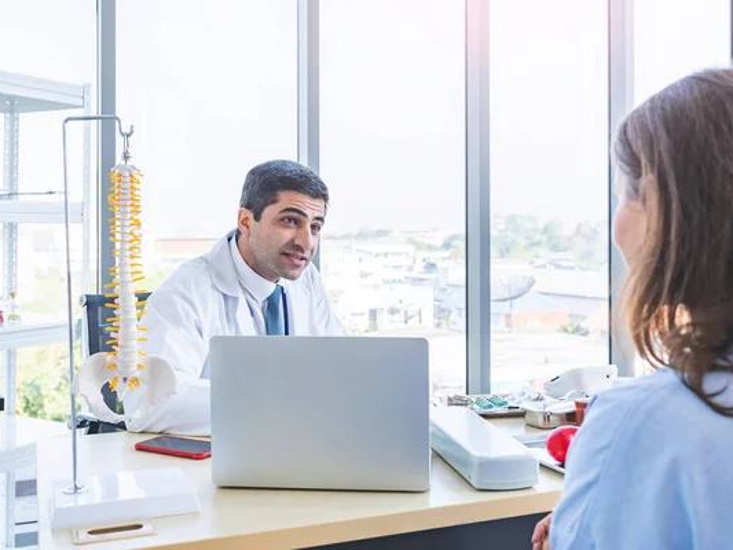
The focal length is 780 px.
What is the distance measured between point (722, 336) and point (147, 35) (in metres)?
2.47

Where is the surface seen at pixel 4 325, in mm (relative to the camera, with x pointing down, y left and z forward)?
(149, 1075, 2317)

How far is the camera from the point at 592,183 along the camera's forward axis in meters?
3.42

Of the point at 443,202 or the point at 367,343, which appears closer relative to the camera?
the point at 367,343

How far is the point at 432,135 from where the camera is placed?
314 cm

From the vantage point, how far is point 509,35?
3241 mm

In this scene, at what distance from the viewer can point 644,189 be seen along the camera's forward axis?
817 mm

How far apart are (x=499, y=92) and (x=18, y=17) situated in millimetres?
1821

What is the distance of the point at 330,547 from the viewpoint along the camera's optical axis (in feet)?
4.21

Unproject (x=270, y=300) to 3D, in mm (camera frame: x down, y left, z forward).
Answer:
(76, 287, 2323)

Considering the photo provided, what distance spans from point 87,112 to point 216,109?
50 centimetres

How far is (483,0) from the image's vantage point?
316cm

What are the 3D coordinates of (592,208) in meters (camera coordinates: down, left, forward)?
(-0.30, -1.00, 3.43)

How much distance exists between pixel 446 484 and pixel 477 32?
7.53 feet

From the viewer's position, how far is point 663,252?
778 mm

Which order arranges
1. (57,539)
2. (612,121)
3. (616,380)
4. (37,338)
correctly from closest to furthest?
(57,539), (616,380), (37,338), (612,121)

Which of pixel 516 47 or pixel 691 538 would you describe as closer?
pixel 691 538

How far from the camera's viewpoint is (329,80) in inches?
119

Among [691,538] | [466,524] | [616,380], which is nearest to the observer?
[691,538]

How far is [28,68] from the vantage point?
8.44 feet

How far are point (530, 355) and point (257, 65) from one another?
1645 millimetres

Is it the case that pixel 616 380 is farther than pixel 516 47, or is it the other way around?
pixel 516 47

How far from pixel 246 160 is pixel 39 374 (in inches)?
41.4
